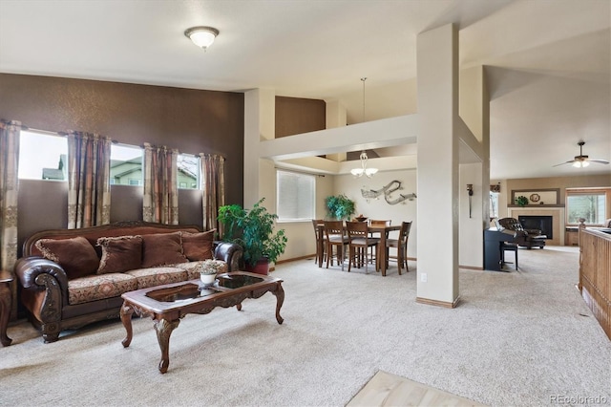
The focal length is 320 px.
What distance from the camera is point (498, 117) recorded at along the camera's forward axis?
7.56 metres

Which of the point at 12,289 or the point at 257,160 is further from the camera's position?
the point at 257,160

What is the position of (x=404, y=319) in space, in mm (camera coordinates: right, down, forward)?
(1095, 1285, 3578)

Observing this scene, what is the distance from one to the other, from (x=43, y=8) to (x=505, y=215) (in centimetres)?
1447

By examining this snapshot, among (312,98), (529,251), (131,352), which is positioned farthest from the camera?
(529,251)

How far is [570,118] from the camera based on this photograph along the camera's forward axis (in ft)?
23.6

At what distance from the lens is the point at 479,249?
6.47 metres

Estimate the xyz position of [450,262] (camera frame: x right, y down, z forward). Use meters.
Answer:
(1.80, 0.73, 4.02)

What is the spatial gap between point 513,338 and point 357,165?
225 inches

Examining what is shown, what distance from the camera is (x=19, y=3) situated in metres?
2.58

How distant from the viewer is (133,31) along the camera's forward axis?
327 cm

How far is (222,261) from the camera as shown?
180 inches

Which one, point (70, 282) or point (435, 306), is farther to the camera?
point (435, 306)

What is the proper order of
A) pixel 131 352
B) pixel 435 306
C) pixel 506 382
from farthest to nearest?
pixel 435 306, pixel 131 352, pixel 506 382

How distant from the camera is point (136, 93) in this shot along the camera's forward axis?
481 cm

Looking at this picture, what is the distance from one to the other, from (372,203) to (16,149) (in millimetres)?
6941

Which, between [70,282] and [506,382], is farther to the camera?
[70,282]

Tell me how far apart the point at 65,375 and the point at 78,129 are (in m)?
3.10

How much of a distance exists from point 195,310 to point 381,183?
6.48 metres

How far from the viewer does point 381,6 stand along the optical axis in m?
3.55

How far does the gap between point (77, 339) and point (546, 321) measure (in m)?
4.82

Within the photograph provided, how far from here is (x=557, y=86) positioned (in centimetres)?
596

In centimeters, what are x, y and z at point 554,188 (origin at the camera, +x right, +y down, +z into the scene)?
(925, -55, 1201)
